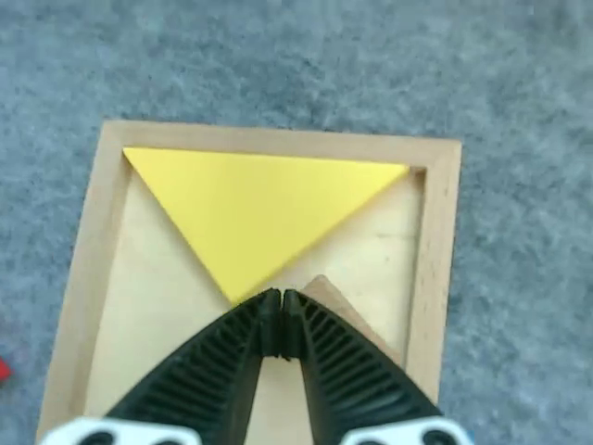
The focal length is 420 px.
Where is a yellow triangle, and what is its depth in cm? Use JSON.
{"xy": [247, 212], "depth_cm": 13.0}
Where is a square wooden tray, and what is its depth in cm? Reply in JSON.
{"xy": [141, 294], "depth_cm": 14.0}
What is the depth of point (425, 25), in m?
0.141
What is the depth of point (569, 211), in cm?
12.4
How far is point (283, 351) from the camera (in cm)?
11.8
